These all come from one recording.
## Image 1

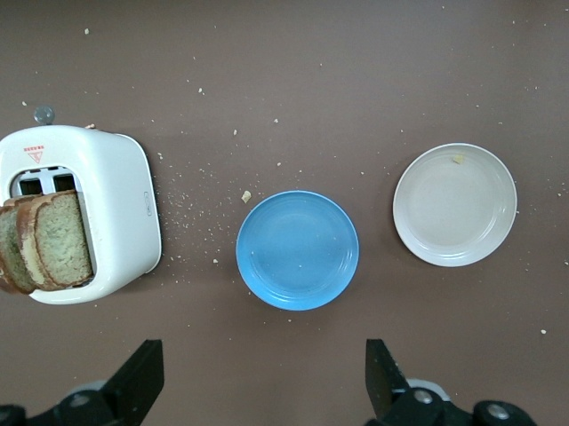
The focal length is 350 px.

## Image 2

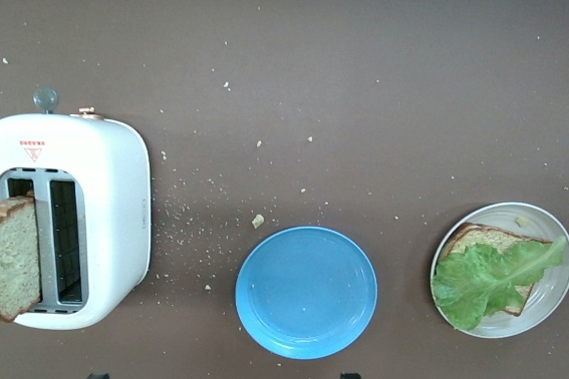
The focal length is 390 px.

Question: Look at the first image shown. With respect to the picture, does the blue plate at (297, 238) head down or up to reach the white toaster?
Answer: Up

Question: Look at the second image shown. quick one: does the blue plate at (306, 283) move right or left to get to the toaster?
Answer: Left

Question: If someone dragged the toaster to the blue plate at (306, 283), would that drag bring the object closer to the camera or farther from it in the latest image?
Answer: Farther

